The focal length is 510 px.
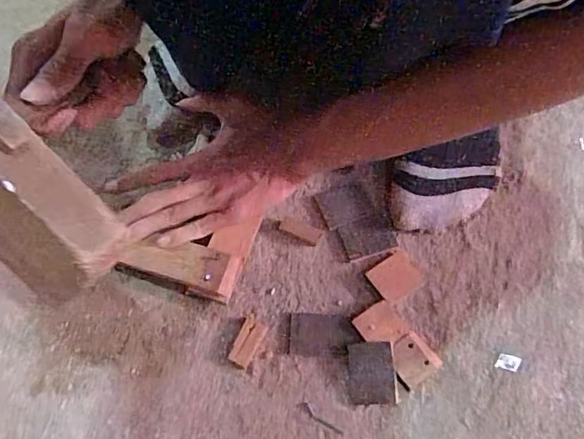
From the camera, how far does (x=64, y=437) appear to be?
1.273 feet

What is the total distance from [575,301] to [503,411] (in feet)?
0.39

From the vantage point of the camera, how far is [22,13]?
606 millimetres

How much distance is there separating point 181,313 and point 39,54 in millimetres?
227

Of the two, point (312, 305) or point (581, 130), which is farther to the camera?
point (581, 130)

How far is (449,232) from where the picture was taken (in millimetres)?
462

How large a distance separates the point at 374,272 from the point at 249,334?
121 millimetres

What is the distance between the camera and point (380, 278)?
444mm

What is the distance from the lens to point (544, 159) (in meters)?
0.49

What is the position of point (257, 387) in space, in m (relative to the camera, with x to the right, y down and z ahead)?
(-0.028, 0.136, 0.410)

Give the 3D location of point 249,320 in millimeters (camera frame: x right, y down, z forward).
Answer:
(-37, 86, 432)

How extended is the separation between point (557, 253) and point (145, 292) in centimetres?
36.7

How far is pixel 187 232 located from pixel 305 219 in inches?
4.33

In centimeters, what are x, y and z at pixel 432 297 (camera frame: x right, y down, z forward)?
(12.1, 6.7, 43.8)

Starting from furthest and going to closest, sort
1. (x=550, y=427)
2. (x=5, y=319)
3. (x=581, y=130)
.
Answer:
(x=581, y=130) → (x=5, y=319) → (x=550, y=427)

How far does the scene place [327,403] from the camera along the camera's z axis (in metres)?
0.40

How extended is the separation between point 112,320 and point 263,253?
0.14 meters

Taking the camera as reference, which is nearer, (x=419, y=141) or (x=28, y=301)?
(x=419, y=141)

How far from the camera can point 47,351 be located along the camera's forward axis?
0.42 metres

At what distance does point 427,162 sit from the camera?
462 mm

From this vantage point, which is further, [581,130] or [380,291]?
[581,130]

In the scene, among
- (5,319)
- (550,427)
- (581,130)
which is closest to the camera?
(550,427)

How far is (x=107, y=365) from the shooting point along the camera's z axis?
1.363 ft
